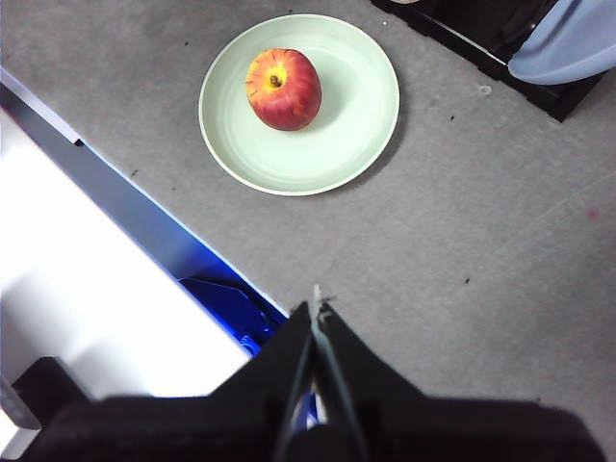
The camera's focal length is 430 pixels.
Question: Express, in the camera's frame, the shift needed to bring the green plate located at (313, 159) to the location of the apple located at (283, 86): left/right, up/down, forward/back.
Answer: 26 mm left, 57 mm up and 48 mm back

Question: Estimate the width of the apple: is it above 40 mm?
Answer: yes

